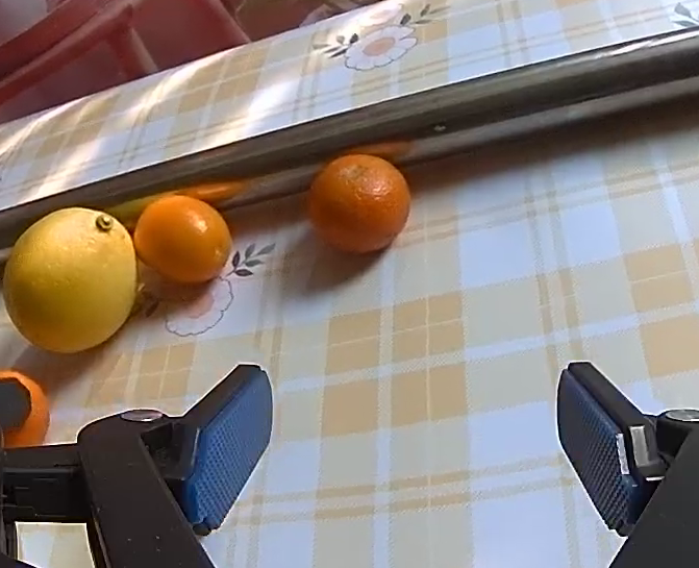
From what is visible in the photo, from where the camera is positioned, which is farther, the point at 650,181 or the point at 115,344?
the point at 115,344

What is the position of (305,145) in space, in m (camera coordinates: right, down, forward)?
(-0.018, -0.054, 0.305)

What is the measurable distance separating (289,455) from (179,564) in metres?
0.186

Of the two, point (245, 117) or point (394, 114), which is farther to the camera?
point (245, 117)

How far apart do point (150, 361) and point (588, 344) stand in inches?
6.54

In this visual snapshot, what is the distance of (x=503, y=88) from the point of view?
0.281 m

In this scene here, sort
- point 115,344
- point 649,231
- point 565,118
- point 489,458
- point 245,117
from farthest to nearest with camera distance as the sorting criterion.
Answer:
1. point 245,117
2. point 115,344
3. point 565,118
4. point 649,231
5. point 489,458

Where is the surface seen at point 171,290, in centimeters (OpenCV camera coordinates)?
(-7.4, 0.3, 32.1)

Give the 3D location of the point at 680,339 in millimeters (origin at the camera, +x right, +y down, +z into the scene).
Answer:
(99, 18, 220)

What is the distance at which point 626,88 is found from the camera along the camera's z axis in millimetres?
268

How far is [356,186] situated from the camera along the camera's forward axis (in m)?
0.276

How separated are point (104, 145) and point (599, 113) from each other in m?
0.276

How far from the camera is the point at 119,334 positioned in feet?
1.039

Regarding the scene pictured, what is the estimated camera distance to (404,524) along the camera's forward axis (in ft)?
0.721

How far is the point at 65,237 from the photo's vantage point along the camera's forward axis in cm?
28.4

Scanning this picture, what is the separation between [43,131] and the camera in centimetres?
47.0

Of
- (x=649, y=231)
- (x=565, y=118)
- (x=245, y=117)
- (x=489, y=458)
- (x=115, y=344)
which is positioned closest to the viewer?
(x=489, y=458)

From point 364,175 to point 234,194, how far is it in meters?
0.067

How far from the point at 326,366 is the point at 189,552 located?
0.647 feet

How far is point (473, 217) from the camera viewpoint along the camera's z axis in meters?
0.283

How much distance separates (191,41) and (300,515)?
63.0 cm

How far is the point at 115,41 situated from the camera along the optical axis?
0.711m
